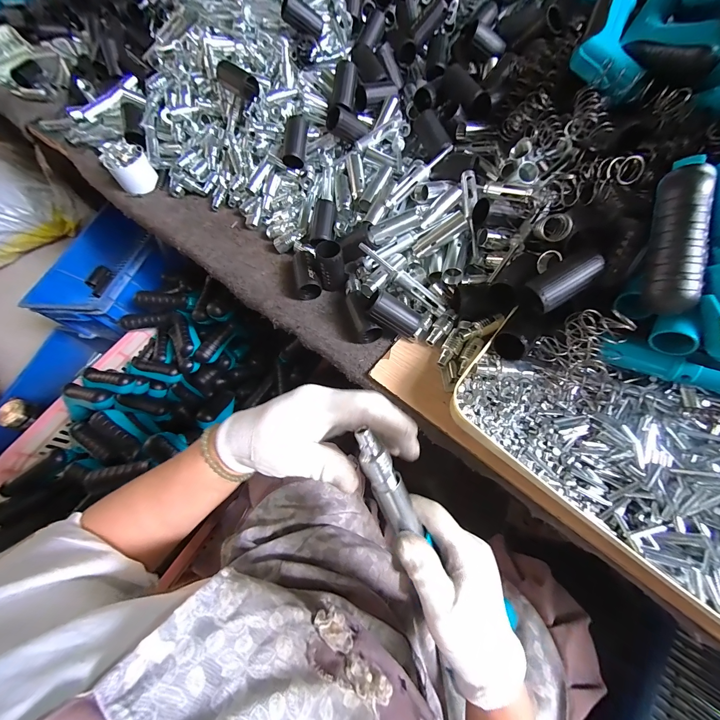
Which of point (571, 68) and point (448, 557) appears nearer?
point (448, 557)

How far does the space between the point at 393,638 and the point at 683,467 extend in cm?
30.0

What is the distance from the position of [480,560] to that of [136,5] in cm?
108.9

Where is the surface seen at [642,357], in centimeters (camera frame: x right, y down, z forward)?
(25.8, -0.2, 28.3)

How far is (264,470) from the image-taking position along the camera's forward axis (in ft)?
0.76

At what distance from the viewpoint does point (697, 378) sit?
260 millimetres

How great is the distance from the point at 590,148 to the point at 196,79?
1.975 feet

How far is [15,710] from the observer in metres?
0.13

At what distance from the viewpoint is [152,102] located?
21.82 inches

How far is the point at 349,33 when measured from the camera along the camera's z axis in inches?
20.63

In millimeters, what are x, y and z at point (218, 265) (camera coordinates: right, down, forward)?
(-214, -143, 468)

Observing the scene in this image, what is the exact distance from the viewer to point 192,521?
11.86 inches

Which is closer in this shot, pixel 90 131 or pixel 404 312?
pixel 404 312

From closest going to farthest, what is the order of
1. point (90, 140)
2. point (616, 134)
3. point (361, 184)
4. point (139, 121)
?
point (616, 134)
point (361, 184)
point (139, 121)
point (90, 140)

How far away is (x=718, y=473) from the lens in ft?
0.77

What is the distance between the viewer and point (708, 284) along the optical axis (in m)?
0.24

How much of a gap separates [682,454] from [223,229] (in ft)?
2.02

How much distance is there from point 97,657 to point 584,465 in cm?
35.9

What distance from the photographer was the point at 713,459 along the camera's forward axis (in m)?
0.24

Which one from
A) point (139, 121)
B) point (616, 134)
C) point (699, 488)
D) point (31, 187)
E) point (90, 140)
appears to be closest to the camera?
point (699, 488)

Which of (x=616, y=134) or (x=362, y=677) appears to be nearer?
(x=362, y=677)

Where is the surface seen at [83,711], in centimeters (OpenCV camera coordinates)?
(-12.4, 15.8, 13.9)

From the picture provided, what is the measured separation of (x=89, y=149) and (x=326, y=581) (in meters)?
0.88
